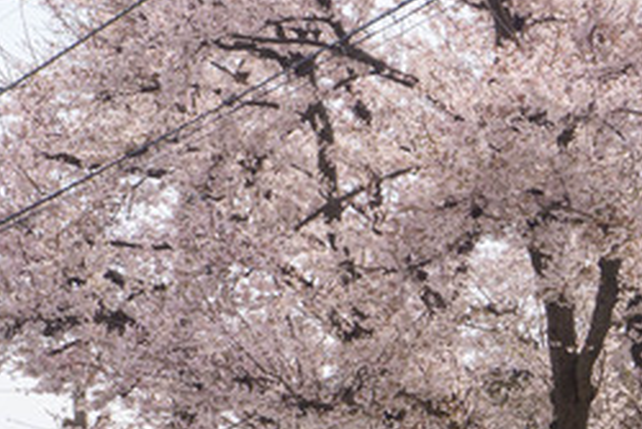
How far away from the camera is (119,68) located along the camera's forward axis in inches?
890

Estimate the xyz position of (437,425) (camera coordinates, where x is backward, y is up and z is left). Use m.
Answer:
(-20.39, -2.02, -1.12)

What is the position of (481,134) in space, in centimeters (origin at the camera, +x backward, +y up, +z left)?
(-1863, 70, -141)

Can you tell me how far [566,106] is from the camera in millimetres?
18522

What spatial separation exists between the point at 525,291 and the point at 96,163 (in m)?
5.33

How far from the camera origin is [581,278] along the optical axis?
1985cm

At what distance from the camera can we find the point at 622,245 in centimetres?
1912

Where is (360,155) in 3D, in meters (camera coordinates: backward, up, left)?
(-20.69, 0.57, -0.39)

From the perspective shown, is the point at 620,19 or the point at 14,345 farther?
the point at 14,345

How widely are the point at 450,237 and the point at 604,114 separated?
1764 millimetres

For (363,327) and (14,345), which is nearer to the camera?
(363,327)

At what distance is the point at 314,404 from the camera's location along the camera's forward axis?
20527 mm

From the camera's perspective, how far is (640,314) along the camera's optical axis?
21660 millimetres

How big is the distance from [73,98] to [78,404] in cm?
350

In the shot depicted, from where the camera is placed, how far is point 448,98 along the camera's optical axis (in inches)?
758

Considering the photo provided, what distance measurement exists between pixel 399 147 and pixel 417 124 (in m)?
0.54

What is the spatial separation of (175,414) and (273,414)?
1518 mm

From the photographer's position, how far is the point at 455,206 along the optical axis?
19026 mm

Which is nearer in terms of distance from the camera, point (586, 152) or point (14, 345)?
point (586, 152)

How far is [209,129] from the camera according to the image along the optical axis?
21.6 metres

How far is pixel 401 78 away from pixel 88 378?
17.1ft
